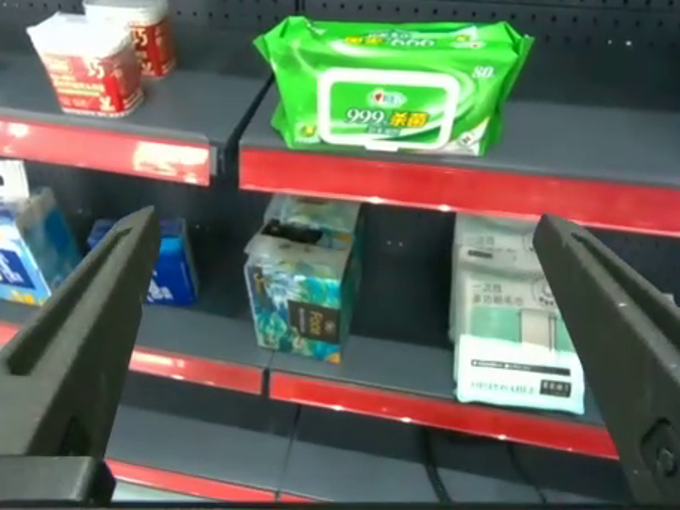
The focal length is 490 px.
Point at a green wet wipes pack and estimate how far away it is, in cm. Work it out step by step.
Pixel: (392, 84)
Endpoints: (278, 82), (510, 89)
Apparent size = √((510 − 278)² + (89 − 82)²) = 232 px
True size ≈ 19.6 cm
Depth = focal length × true size / apparent size = 490 × 19.6 / 232 = 41.4 cm
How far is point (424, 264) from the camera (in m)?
0.901
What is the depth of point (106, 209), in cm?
95.8
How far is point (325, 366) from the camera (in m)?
0.732
